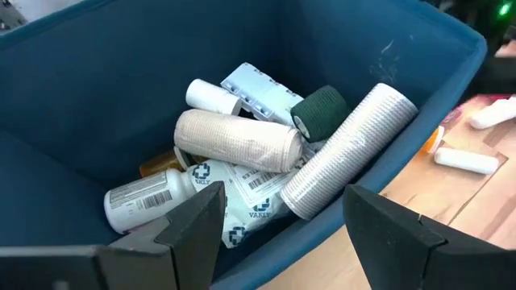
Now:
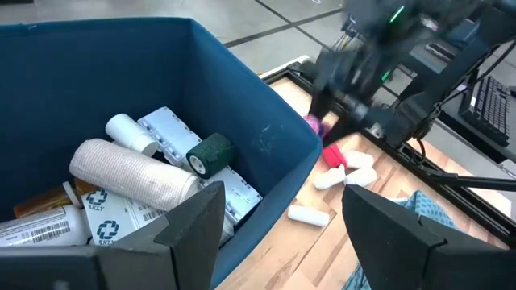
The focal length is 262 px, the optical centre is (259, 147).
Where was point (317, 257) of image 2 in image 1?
[481, 210]
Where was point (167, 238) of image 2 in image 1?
on the gripper
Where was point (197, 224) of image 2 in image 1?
on the gripper
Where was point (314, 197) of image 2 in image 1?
[470, 139]
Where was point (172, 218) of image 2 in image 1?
on the gripper
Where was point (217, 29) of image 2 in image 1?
out of view
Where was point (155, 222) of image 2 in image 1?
on the gripper
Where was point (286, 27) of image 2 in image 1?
out of view
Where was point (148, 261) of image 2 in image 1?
on the gripper
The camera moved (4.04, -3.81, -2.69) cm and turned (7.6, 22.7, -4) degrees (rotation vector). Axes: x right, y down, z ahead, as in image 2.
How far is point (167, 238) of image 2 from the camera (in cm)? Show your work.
Same point in image 1: it moves with the camera, so can't triangulate
Depth ≈ 6.1 cm
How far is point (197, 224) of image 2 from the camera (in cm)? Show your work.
Same point in image 1: it moves with the camera, so can't triangulate
Depth ≈ 7.2 cm
